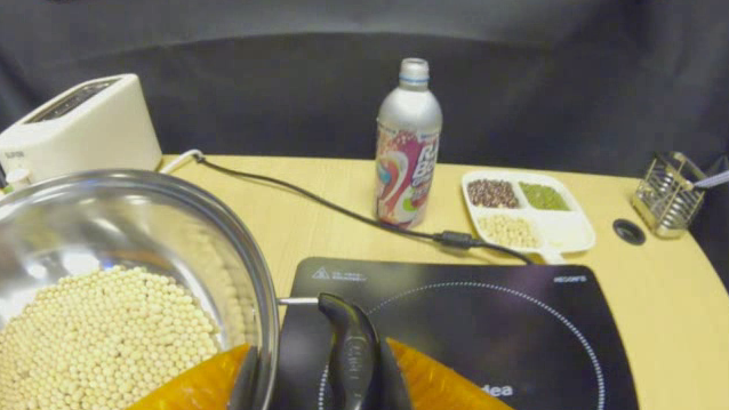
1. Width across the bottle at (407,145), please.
About 6.5 centimeters.
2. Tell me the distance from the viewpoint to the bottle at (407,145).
About 34.4 centimeters.
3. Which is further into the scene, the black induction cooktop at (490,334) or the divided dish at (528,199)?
The divided dish.
